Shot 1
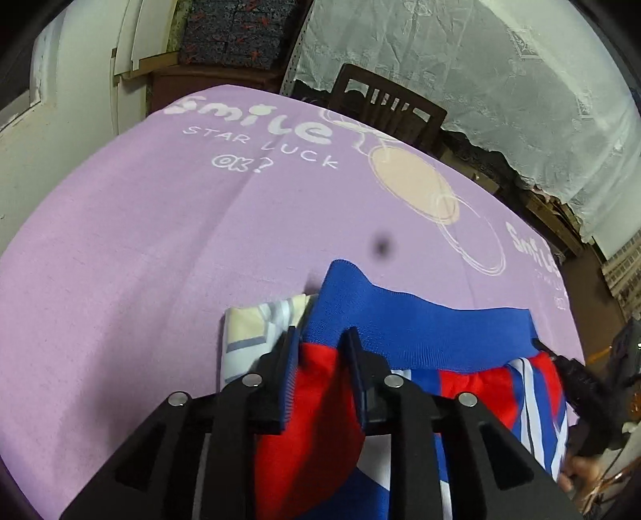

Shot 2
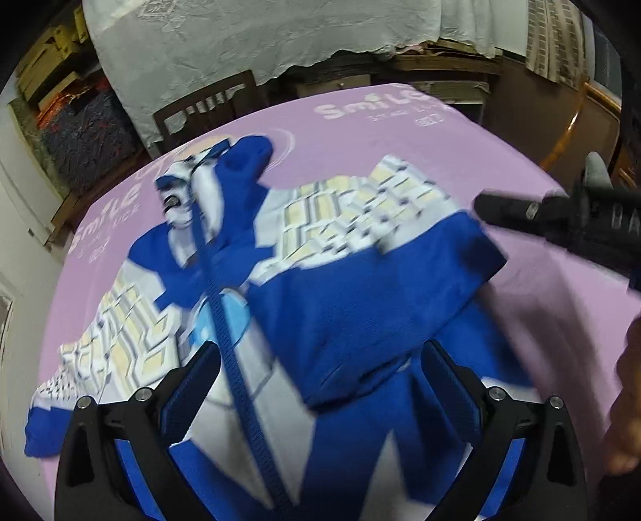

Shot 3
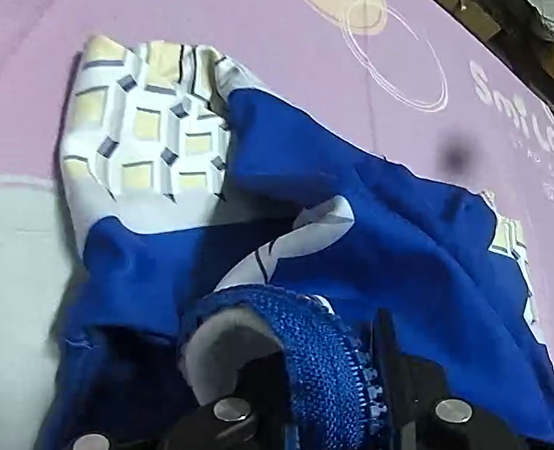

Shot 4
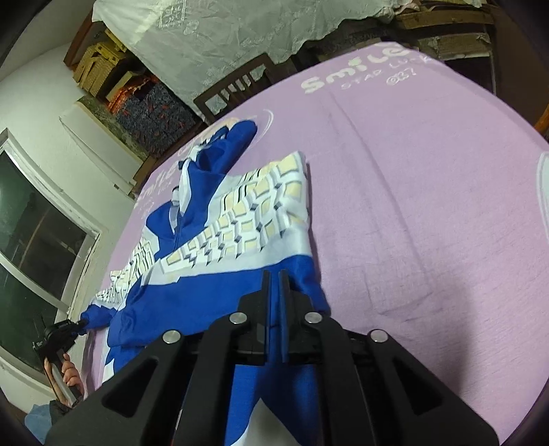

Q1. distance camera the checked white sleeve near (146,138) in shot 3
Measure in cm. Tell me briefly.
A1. I'd estimate 20.8 centimetres.

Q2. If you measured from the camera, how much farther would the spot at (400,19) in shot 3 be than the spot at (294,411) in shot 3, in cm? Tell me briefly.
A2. Looks like 38.8 centimetres.

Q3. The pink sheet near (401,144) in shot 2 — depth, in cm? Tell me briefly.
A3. Depth: 30.1 centimetres.

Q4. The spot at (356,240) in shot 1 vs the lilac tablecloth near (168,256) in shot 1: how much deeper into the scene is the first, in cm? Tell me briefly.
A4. My estimate is 6.6 centimetres.

